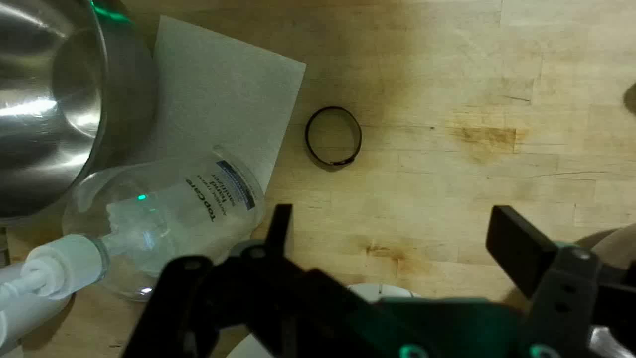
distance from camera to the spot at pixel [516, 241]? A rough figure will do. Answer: Approximately 138 mm.
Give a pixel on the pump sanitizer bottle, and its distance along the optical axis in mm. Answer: [169, 219], 251 mm
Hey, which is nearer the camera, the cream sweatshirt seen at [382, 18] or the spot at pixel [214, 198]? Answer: Can't see any cream sweatshirt.
